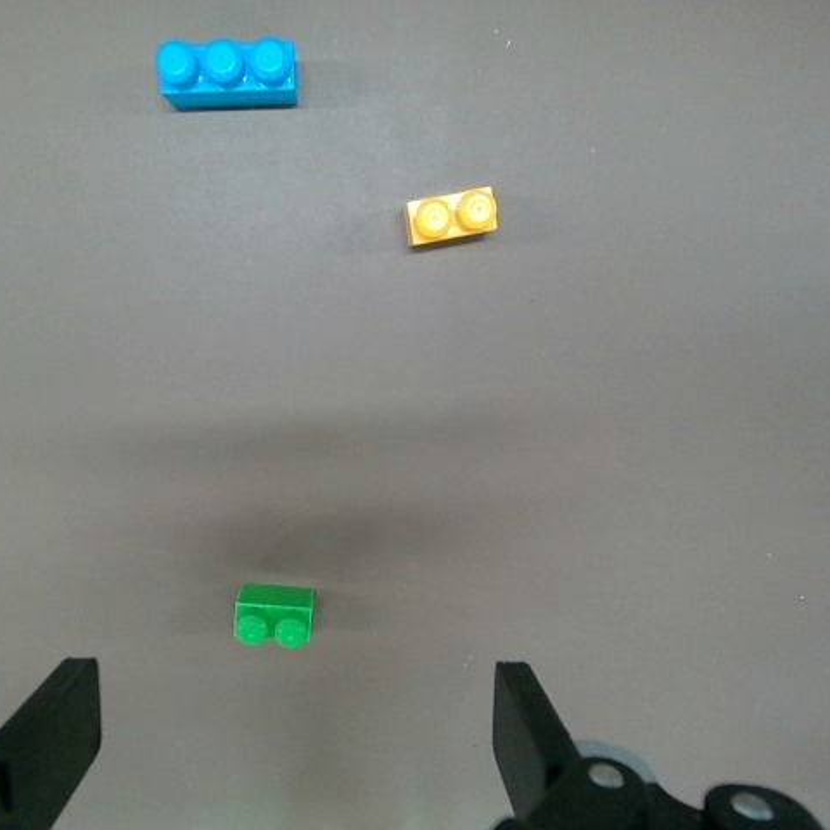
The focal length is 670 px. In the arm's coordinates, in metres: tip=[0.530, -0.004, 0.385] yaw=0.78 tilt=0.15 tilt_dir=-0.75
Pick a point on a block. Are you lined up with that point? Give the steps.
Block: at (223, 73)
Spot straight below the gripper: (326, 388)
Error right in the image ≈ -0.065 m
Error up in the image ≈ 0.226 m
Image right, in the arm's axes = (cos(yaw), sin(yaw)) = (cos(0.78), sin(0.78)) = (0.711, 0.703)
Image up, in the arm's axes = (-sin(yaw), cos(yaw)) = (-0.703, 0.711)
Move = error right × image right + error up × image up = -0.065 × (0.711, 0.703) + 0.226 × (-0.703, 0.711) = (-0.205, 0.115) m
Target = tip + move = (0.530, -0.004) + (-0.205, 0.115) = (0.325, 0.111) m
Length of the move = √((-0.205)² + 0.115²) = 0.235 m
Lined up (within 0.02 m)? 0.235 ≥ 0.02, so no
